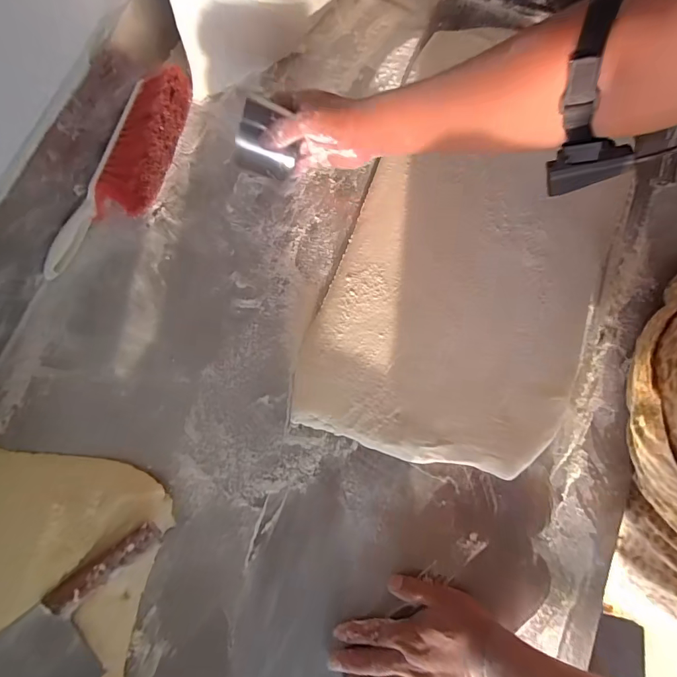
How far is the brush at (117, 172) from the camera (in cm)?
52.5
